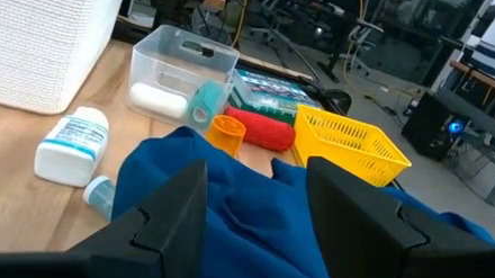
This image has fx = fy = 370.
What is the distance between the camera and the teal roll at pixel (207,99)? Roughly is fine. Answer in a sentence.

The teal roll at pixel (207,99) lies at roughly 484 mm from the camera.

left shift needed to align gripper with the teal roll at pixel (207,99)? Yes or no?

Yes.

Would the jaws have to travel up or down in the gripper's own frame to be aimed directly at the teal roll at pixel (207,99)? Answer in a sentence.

In gripper coordinates, pointing straight at the teal roll at pixel (207,99) requires the gripper to move down.

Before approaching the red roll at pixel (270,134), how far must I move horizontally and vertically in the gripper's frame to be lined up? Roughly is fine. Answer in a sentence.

In the end effector's frame, pointing the fingers straight at the red roll at pixel (270,134) calls for a shift of 48 mm to the right and 147 mm down.

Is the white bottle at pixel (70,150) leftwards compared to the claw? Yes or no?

Yes.

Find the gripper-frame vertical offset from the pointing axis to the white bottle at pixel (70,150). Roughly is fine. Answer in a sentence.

For the arm to point straight at the white bottle at pixel (70,150), its up/down shift in the gripper's own frame is 80 mm down.

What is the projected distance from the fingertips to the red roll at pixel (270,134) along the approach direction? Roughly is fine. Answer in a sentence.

Ignoring sideways offset, the red roll at pixel (270,134) is ahead of the fingertips along the gripper's pointing direction by 378 mm.

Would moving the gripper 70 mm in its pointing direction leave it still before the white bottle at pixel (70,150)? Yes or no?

Yes.

